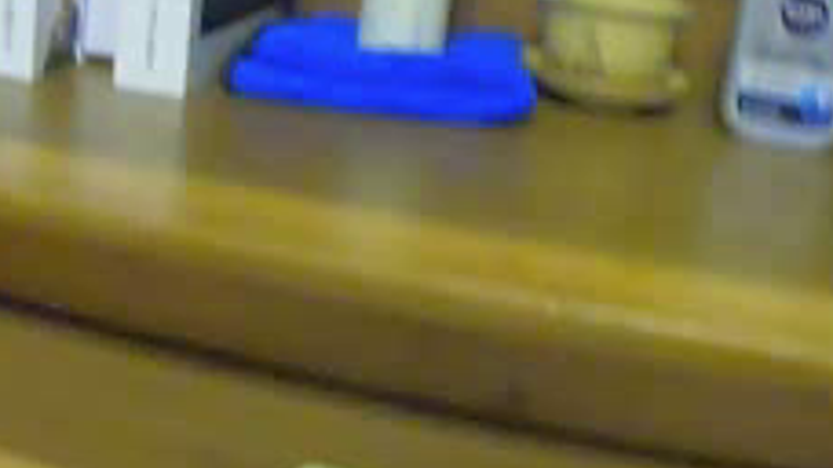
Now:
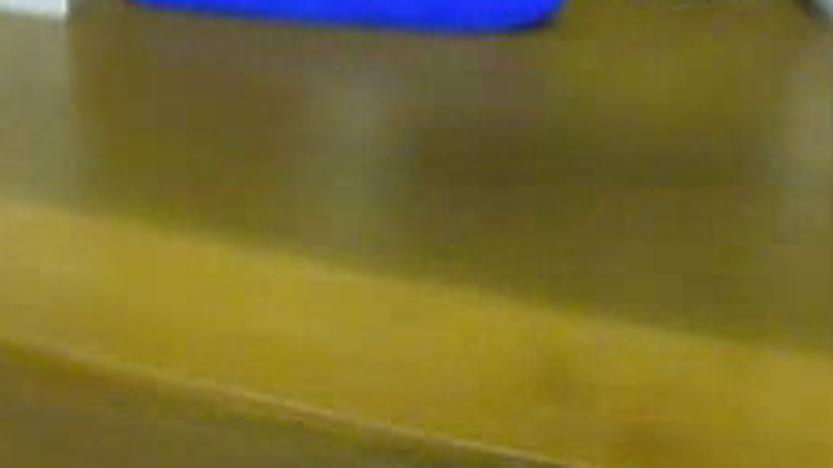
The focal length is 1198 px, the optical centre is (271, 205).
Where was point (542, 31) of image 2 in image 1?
[521, 127]
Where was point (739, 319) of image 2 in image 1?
[631, 253]
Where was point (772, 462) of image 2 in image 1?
[643, 309]
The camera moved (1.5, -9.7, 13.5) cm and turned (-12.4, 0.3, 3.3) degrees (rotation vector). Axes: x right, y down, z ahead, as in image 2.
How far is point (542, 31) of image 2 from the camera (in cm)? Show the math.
Match in image 1: (521, 127)
Lens distortion: too large to triangulate
Depth ≈ 36.6 cm
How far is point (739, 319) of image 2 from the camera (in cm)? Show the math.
Match in image 1: (631, 253)
Lens distortion: too large to triangulate
Depth ≈ 23.3 cm
